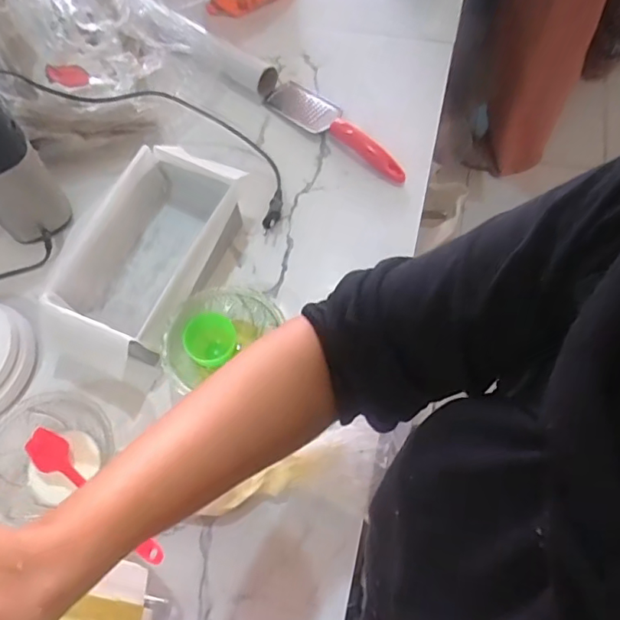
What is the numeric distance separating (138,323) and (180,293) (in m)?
0.063

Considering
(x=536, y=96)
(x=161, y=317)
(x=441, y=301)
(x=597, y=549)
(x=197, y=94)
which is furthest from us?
(x=536, y=96)

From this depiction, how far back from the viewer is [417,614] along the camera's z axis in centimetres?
26.5

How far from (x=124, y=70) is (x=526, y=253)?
1.985 ft

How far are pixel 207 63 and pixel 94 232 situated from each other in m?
0.291

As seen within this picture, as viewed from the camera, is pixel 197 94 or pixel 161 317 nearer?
pixel 161 317

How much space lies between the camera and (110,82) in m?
0.685

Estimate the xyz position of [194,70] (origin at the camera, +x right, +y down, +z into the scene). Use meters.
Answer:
(-0.157, -0.325, 0.737)

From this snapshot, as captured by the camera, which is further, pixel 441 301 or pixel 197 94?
pixel 197 94

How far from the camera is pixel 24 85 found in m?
0.646

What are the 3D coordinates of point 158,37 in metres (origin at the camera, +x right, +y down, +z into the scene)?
(-0.204, -0.367, 0.734)

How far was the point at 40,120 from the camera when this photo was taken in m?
0.649

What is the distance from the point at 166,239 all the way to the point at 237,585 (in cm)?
37.5

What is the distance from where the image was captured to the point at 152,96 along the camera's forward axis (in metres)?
0.671

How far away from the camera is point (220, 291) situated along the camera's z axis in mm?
554

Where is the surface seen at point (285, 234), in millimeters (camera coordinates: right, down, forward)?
(-29, -88, 638)

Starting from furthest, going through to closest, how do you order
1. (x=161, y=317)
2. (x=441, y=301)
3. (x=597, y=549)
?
(x=161, y=317) > (x=441, y=301) > (x=597, y=549)

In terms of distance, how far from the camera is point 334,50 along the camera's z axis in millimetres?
805

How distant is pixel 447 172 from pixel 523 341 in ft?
4.396

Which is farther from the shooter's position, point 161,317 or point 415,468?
point 161,317

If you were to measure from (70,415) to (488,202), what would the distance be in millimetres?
1442

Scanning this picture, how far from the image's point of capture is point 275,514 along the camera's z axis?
500mm

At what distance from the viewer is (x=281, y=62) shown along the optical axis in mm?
764
